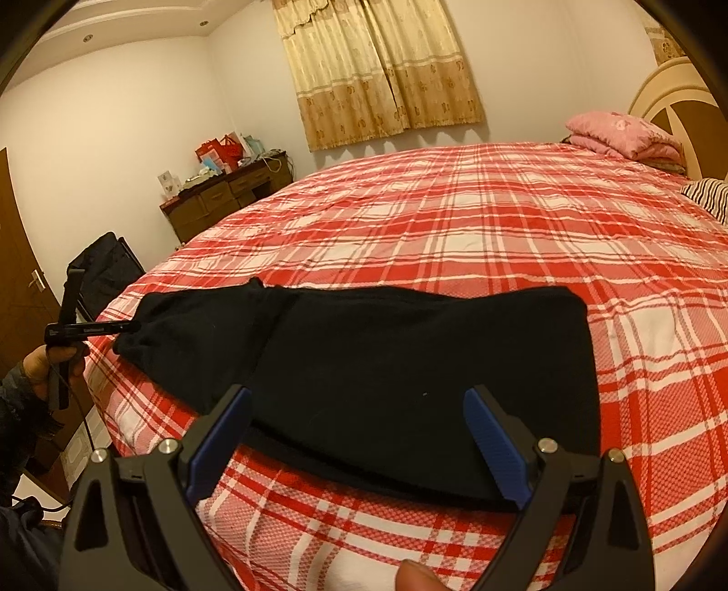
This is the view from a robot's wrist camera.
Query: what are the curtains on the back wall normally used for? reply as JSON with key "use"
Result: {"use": "covering a window to block light and give privacy"}
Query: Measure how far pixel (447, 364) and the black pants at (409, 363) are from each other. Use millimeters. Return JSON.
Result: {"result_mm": 22}
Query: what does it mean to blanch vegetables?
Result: boil briefly, then chill in ice water
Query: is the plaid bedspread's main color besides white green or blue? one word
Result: Red
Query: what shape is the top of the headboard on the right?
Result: rounded arch
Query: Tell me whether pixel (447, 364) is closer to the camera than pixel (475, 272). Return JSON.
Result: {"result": true}
